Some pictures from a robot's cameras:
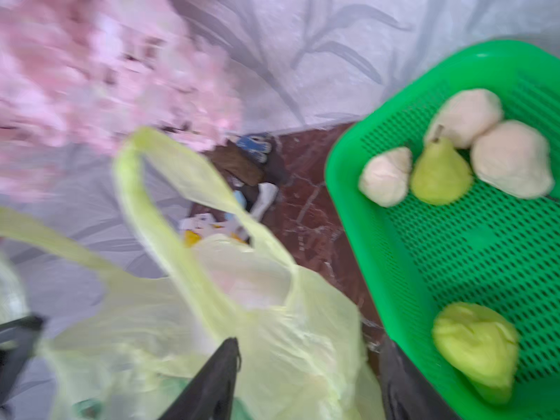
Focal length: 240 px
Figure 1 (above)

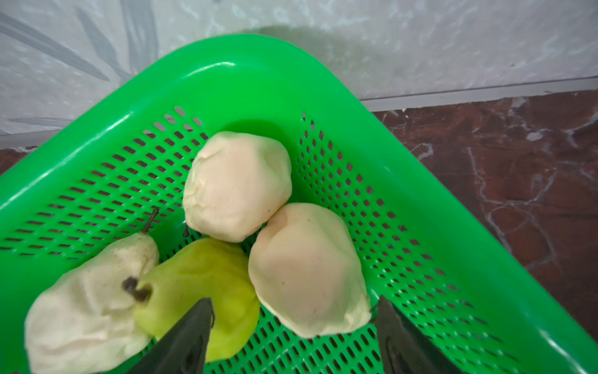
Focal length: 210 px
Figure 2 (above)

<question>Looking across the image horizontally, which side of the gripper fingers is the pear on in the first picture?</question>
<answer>right</answer>
